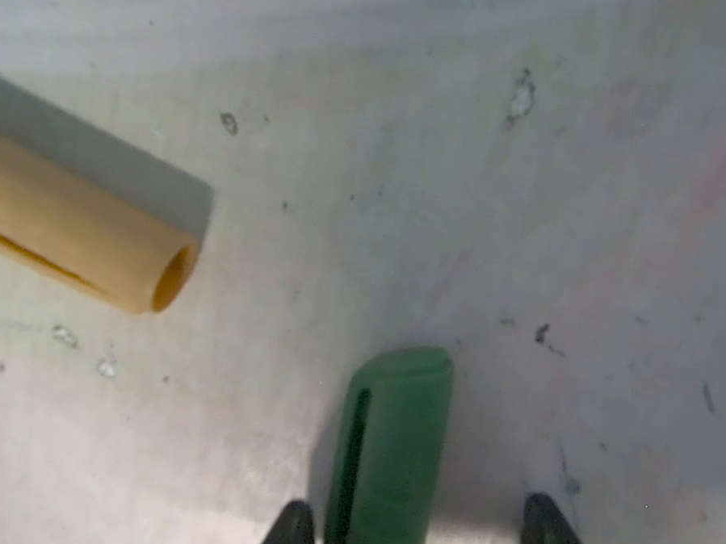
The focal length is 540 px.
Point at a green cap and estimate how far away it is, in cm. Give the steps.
Location: (398, 393)
Edges: (328, 503), (428, 520)
Apparent size = sqrt((428 - 328)**2 + (520 - 503)**2) = 101 px
True size ~ 1.8 cm
Depth = focal length * true size / apparent size = 540 * 1.8 / 101 = 9.6 cm
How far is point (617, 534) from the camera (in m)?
0.095
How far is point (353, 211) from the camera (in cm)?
9.0
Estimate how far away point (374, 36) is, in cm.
8.5
